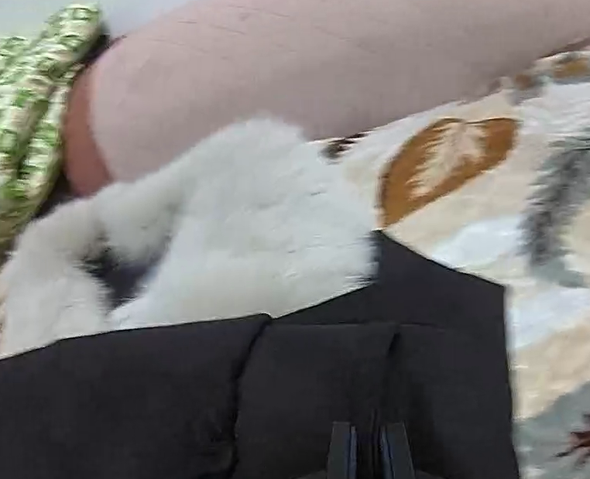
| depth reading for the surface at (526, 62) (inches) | 18.2 |
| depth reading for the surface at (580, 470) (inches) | 6.1 |
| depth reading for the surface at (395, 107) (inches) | 20.1 |
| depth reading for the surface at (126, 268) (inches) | 14.8 |
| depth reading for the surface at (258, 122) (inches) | 13.2 |
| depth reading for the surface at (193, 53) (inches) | 20.9 |
